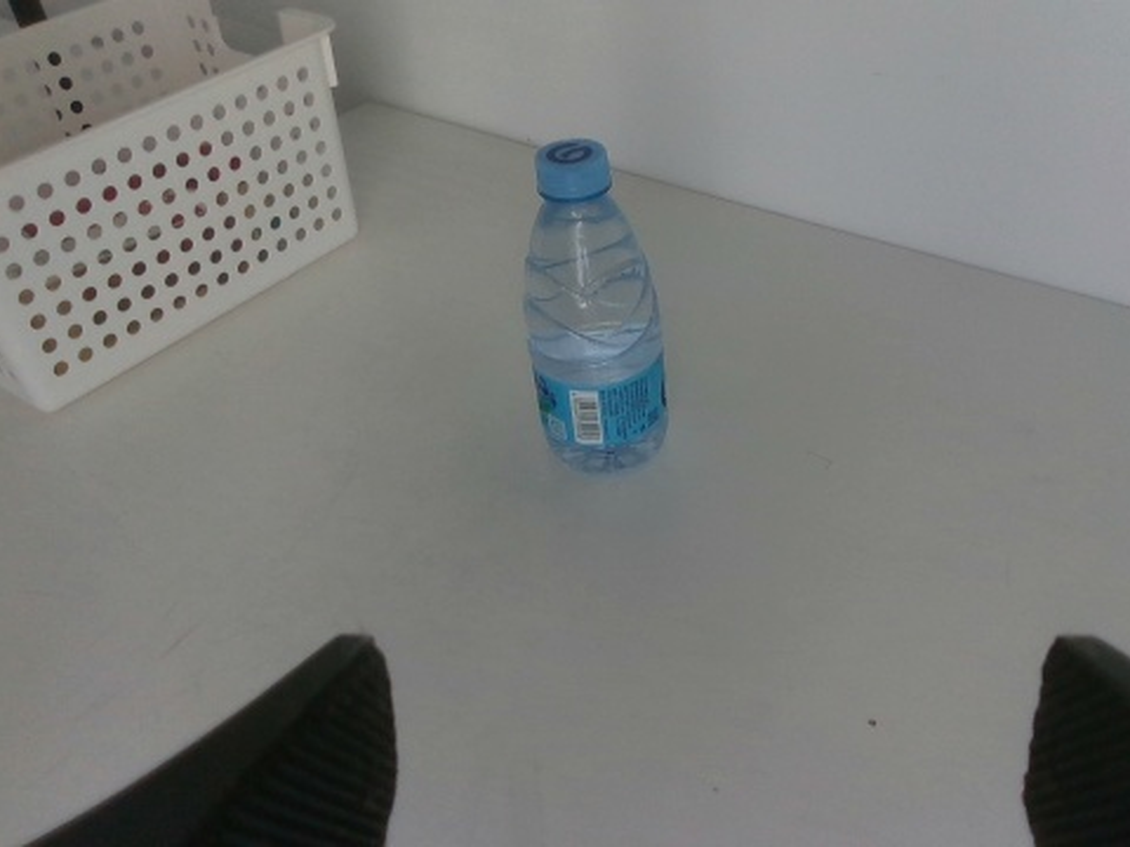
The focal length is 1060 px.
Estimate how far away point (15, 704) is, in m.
0.46
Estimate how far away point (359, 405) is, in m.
0.61
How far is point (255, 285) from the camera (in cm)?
69.4
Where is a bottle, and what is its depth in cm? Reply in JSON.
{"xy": [589, 285], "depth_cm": 47.5}
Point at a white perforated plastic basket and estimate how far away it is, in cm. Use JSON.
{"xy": [128, 189], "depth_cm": 58.6}
